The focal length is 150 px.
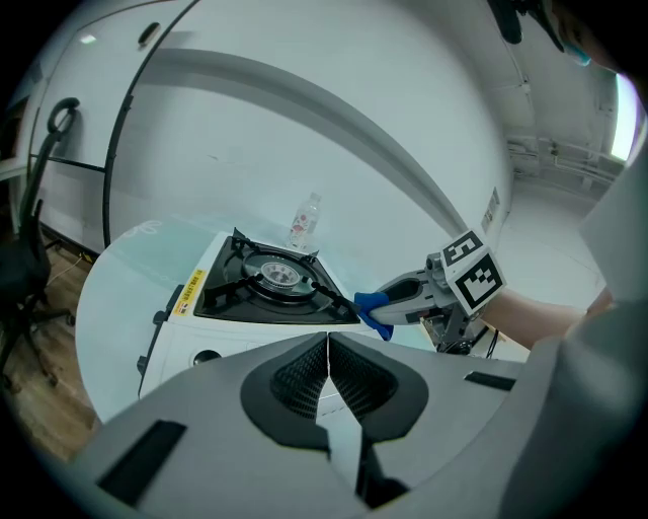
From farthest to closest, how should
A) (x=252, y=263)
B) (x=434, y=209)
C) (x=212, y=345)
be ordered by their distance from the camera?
(x=434, y=209) → (x=252, y=263) → (x=212, y=345)

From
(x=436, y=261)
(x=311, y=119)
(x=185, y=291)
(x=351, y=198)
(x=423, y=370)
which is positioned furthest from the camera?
(x=351, y=198)

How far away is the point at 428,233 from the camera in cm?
128.1

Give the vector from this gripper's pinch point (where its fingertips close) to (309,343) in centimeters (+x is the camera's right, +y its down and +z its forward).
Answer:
(-1.7, -0.2, -2.5)

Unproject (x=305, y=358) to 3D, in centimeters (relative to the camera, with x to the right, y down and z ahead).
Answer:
(-1.0, 5.3, 7.3)

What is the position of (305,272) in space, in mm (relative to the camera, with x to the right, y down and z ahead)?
(-36, 27, 290)

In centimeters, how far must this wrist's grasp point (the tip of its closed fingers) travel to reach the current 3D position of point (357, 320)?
12.0

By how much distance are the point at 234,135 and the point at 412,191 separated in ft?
4.006

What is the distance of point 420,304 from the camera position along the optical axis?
6.97 inches

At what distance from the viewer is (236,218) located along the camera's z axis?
25.39 inches

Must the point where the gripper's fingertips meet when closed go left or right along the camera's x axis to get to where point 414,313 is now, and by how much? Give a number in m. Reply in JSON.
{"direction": "right", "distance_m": 0.112}

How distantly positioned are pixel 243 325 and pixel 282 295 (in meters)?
0.068

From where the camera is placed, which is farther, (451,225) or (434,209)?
(451,225)

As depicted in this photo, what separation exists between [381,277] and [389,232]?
16.05 inches

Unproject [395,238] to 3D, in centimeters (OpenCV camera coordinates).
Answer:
(57.9, -15.8, 117.2)

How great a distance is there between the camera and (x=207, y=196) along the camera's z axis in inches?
26.57

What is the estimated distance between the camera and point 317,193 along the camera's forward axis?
85.1 centimetres

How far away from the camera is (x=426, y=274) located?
216mm

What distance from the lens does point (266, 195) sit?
776mm

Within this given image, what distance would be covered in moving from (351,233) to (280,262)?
0.815 metres

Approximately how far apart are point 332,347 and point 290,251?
0.891 ft

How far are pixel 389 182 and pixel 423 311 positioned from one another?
101.8cm

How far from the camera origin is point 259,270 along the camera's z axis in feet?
0.754

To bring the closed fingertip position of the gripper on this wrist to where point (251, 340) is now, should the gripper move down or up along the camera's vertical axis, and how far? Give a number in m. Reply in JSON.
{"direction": "down", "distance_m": 0.020}

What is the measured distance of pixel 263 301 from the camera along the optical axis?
6.82 inches

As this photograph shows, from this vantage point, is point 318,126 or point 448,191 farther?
point 448,191

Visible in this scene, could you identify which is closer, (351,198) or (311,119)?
(311,119)
